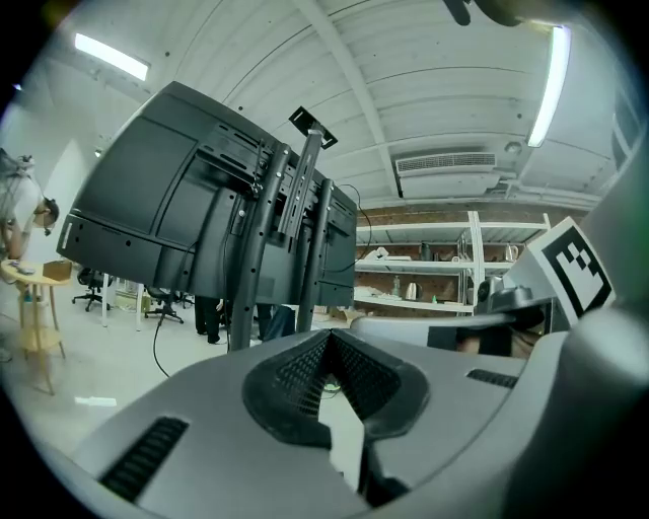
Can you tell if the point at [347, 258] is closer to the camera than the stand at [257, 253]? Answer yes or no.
no
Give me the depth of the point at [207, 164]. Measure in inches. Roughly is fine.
Around 14 inches.
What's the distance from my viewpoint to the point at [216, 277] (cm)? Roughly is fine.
It's about 35 centimeters away.
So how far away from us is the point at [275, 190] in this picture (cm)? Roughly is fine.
Approximately 39 centimeters.
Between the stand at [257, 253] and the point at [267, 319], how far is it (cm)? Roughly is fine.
approx 222 centimeters
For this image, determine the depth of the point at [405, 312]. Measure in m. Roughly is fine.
That's 1.95 meters.
